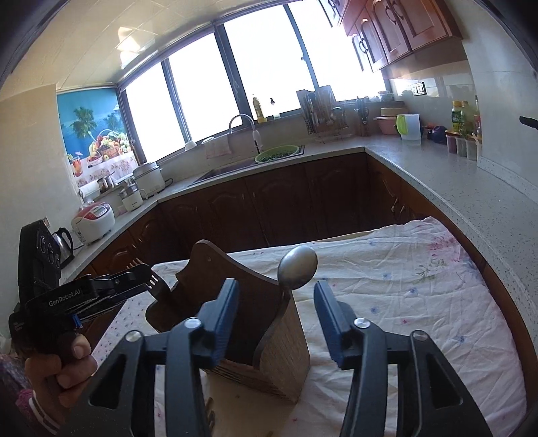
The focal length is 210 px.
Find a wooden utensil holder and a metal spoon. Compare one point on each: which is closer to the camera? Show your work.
Wooden utensil holder: at (268, 357), depth ≈ 12.4 cm
Metal spoon: at (298, 266), depth ≈ 15.8 cm
Depths: 12.4 < 15.8
Closer to the camera: wooden utensil holder
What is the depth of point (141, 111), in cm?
167.8
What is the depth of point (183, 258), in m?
1.556
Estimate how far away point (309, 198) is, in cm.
118.6
